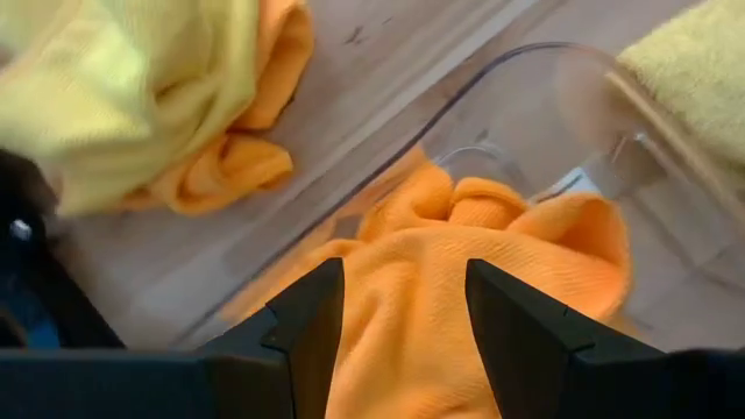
which vertical way in the frame should the gripper move to stay clear of the yellow towel at 687,62?
down
Relative to the yellow towel at 687,62, which way is the orange towel at 241,163 in the photo: right or left?
left
Considering only the image's vertical axis, to reach the orange towel at 241,163, which way does the yellow towel at 687,62 need to move?
down
Would the fingertips undershoot the yellow towel at 687,62 if the gripper advanced 17 cm? Return a boolean.
false
